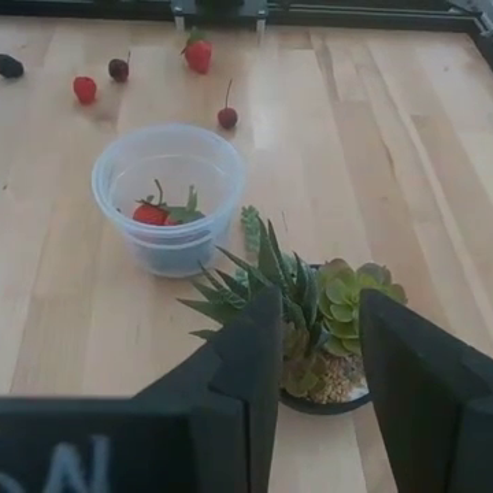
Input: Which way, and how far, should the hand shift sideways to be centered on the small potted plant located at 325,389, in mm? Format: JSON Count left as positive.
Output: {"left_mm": -18}
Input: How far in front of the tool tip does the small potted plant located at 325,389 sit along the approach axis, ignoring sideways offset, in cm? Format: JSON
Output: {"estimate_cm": 12.0}
